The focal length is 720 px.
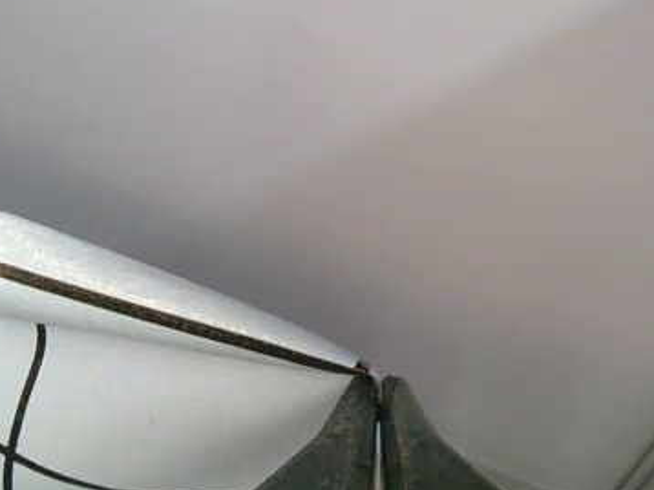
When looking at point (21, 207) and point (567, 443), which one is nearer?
point (567, 443)

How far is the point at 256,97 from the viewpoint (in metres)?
0.773

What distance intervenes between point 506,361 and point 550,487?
0.215 meters

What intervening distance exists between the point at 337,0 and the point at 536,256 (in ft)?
1.082

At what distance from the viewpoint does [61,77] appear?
0.839 m

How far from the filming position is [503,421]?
34.65 inches

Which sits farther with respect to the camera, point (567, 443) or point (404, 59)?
point (567, 443)

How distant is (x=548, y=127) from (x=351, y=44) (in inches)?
8.18

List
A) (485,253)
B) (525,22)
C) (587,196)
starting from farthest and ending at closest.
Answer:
(485,253) → (587,196) → (525,22)

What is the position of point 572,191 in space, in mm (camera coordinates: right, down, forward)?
(249, -54, 710)

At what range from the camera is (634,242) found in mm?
713

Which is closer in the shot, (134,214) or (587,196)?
(587,196)

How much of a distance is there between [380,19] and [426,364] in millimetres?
412

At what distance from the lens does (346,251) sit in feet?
2.725

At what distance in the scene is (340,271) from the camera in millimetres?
848

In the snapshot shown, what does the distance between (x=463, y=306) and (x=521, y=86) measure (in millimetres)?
262

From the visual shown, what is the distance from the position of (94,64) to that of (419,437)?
2.606ft

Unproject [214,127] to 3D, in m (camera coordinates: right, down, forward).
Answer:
(-0.121, -0.127, 0.807)

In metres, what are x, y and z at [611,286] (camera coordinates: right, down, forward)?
(0.307, 0.044, 0.746)

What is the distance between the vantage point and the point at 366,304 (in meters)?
0.859

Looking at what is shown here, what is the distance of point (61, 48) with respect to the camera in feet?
2.693

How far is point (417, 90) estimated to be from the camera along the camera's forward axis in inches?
28.09

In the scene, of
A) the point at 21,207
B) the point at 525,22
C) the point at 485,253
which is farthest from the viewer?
the point at 21,207
